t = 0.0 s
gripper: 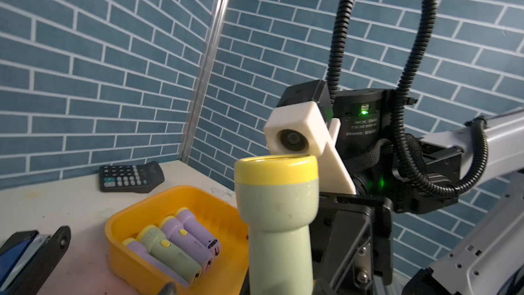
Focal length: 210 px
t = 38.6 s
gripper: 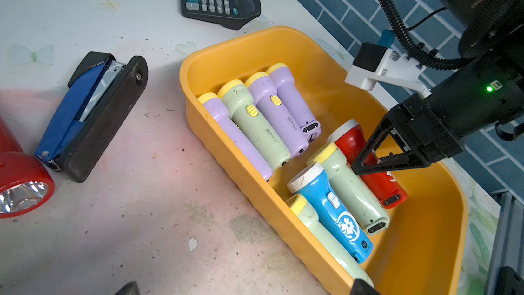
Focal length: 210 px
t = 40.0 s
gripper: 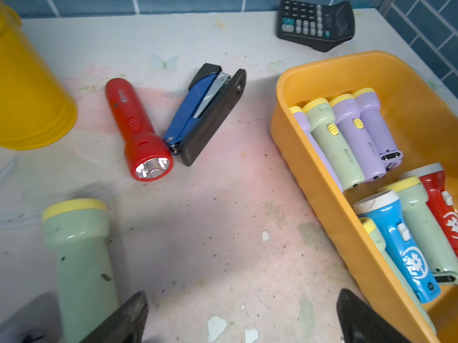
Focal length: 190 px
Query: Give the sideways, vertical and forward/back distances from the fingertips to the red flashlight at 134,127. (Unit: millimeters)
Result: Left: 115 millimeters, up: 45 millimeters, forward: 147 millimeters.
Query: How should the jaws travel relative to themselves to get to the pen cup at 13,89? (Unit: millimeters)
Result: Left: 205 millimeters, up: 81 millimeters, forward: 128 millimeters.
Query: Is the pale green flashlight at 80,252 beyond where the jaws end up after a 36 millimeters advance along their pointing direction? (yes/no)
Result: Yes.
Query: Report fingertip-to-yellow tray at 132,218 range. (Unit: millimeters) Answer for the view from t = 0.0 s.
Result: 334 millimeters.
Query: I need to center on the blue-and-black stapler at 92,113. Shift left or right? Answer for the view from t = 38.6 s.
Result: Left.
